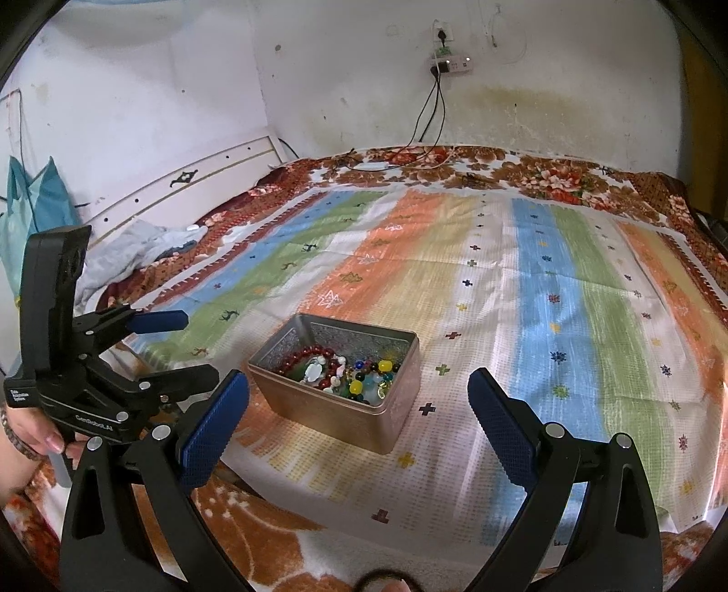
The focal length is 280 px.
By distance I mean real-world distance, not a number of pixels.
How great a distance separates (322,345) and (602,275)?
0.493m

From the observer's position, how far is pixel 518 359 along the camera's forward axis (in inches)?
11.02

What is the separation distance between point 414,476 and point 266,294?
1.225 feet

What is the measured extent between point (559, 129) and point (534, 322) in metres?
0.982

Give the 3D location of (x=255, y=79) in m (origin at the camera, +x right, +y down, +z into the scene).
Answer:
(-0.582, -1.189, 1.092)

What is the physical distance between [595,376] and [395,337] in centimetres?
24.7

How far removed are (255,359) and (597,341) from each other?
0.414m

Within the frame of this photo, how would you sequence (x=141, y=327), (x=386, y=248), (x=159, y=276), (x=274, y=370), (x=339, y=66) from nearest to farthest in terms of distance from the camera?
1. (x=141, y=327)
2. (x=274, y=370)
3. (x=386, y=248)
4. (x=159, y=276)
5. (x=339, y=66)

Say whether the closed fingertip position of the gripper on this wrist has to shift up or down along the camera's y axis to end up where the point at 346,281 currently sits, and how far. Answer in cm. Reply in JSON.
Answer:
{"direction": "up", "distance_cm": 6.5}

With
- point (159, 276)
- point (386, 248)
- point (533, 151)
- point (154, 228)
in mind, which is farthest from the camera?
point (533, 151)

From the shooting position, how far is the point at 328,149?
1.263 m

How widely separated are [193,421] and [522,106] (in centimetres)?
125.1

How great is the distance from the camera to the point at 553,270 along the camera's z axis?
0.400 meters

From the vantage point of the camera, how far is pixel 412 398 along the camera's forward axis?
0.814 feet

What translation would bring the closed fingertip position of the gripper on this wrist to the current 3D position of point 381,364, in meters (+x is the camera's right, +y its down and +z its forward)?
(0.018, 0.031, 0.151)

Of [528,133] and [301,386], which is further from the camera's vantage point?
[528,133]

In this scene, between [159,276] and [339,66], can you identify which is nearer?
[159,276]

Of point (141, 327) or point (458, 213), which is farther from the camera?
point (458, 213)

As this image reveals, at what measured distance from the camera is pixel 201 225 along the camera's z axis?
0.869m

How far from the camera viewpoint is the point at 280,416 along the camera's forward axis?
0.879ft

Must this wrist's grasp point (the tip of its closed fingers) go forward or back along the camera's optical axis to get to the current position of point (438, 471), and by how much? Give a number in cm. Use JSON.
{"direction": "forward", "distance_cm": 6.5}

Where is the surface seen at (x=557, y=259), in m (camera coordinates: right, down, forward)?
(0.357, -0.071, 0.422)

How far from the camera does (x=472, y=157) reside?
3.057 ft

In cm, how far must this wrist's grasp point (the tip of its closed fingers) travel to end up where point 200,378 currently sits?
9.7

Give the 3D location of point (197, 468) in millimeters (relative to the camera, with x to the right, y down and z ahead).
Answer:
(-50, 51, 62)

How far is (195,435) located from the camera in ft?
0.215

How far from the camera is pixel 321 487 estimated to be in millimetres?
195
